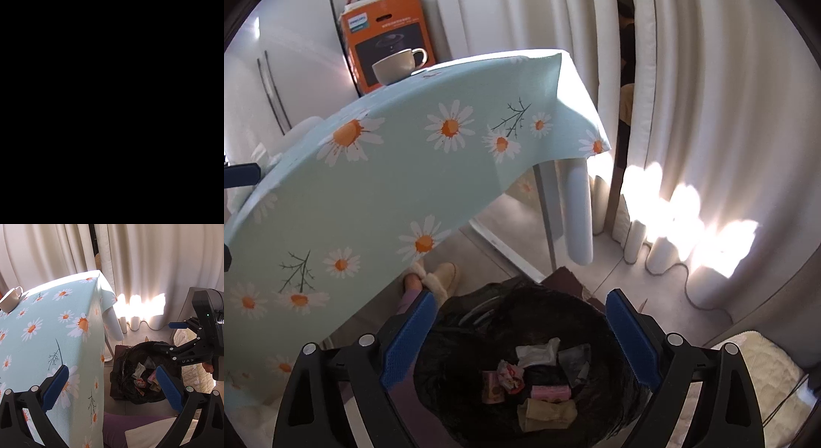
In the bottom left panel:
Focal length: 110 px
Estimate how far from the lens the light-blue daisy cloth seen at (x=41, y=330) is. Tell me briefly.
The light-blue daisy cloth seen at (x=41, y=330) has a depth from the camera of 19 cm.

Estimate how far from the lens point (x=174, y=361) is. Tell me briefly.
Point (x=174, y=361) has a depth from the camera of 16 cm.

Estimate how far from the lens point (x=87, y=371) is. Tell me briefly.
Point (x=87, y=371) has a depth from the camera of 18 cm.

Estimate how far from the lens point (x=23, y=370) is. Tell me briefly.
Point (x=23, y=370) has a depth from the camera of 14 cm.

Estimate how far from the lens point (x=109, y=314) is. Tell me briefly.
Point (x=109, y=314) has a depth from the camera of 51 cm.

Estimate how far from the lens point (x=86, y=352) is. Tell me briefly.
Point (x=86, y=352) has a depth from the camera of 18 cm.

